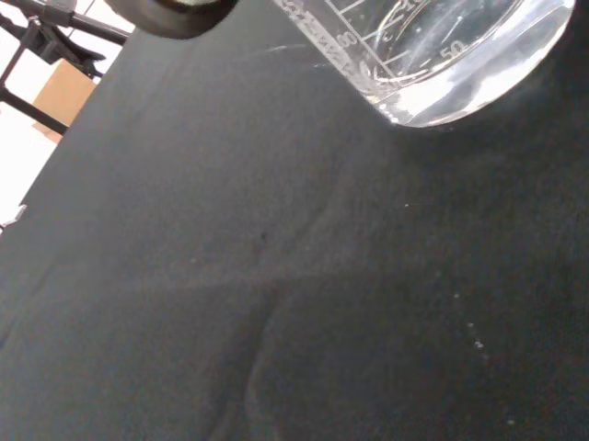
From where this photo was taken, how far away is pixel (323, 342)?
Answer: Around 144 mm.
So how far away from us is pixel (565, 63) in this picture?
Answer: Around 139 mm.
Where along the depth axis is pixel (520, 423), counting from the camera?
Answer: Around 98 mm.
